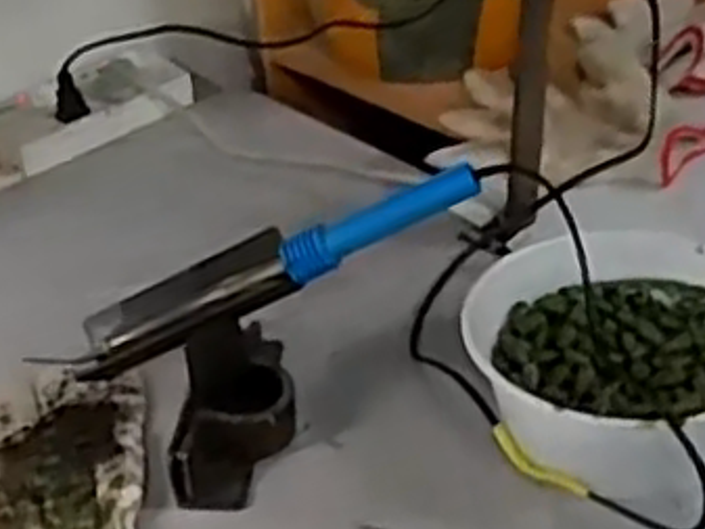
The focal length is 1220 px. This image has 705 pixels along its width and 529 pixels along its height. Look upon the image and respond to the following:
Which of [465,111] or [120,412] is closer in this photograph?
[120,412]

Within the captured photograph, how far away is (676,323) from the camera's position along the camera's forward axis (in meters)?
0.718

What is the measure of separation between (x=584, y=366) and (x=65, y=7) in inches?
24.21

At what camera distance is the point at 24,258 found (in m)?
0.922

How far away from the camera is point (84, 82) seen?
1.063 meters

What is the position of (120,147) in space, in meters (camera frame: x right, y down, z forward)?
(-0.199, -0.100, 1.032)

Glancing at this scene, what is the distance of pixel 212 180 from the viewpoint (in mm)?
989

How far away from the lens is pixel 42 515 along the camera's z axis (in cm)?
66.5

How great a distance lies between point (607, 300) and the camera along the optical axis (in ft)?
2.407

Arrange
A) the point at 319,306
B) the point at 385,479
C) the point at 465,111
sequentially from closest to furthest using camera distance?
the point at 385,479
the point at 319,306
the point at 465,111

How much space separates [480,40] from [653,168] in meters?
0.212

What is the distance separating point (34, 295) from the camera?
901 mm

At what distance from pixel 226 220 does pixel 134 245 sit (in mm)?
75

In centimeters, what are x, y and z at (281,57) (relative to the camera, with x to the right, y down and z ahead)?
(-6.9, -19.7, 116.3)

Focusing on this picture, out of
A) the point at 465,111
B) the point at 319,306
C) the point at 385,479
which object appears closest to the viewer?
the point at 385,479

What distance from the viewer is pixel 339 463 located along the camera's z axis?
692 millimetres

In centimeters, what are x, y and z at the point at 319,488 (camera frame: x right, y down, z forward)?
(-1.9, 12.3, 67.1)

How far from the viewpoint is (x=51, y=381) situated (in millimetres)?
761

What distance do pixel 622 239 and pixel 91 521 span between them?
354 mm

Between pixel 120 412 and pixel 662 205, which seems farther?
pixel 662 205

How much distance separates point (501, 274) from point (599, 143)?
24.6 centimetres

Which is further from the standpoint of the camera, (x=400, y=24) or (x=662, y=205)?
(x=400, y=24)

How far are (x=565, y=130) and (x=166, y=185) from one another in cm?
31.8
